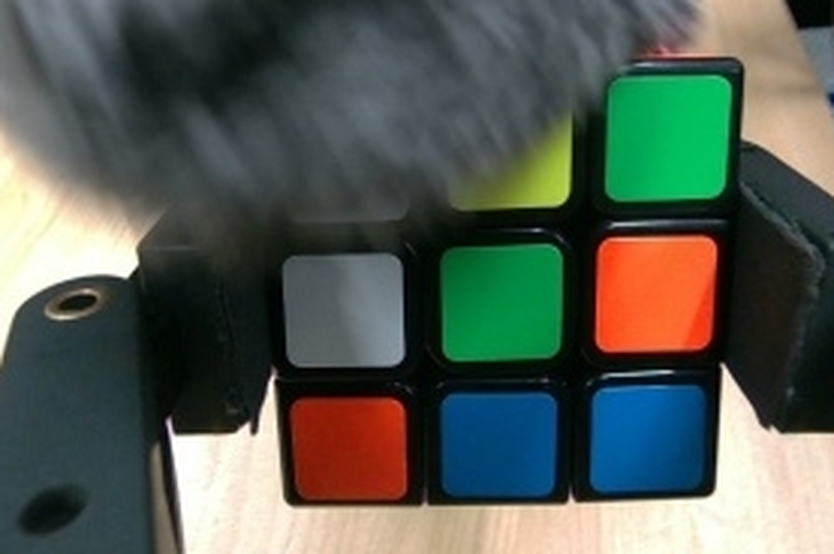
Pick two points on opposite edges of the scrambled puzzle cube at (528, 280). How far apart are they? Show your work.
Actual span: about 5.9 cm
Opposite edges: (275, 284), (723, 278)
Span in the image = sqrt((723 - 275)^2 + (284 - 278)^2) = 448 px
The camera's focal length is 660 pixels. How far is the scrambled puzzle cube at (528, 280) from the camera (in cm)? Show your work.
Distance = focal length * actual span / span in the image = 660 * 5.9 / 448 = 8.7 cm
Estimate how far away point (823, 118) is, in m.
0.300
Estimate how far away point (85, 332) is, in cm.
6.7
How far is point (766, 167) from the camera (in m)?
0.093
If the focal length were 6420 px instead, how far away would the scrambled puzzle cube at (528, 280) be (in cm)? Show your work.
Distance = focal length * actual span / span in the image = 6420 * 5.9 / 448 = 84.5 cm
